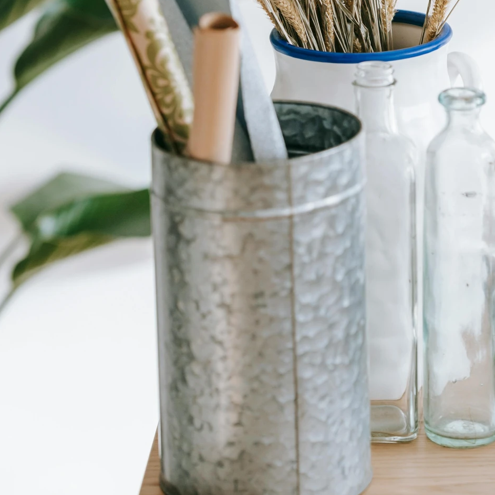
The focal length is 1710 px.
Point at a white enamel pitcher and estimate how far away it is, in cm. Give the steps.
Location: (407, 71)
Edges: (276, 71), (478, 83)
Size in the image = √((478 - 276)² + (83 - 71)²) = 202 px
Physical size ≈ 13.6 cm
Depth = focal length · physical size / size in the image = 1710 · 13.6 / 202 = 115.1 cm
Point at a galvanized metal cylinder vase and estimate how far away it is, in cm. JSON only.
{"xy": [263, 325], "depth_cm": 100.0}
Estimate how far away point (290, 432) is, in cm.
101.1
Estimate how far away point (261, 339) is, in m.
1.000
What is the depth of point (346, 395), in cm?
103.0
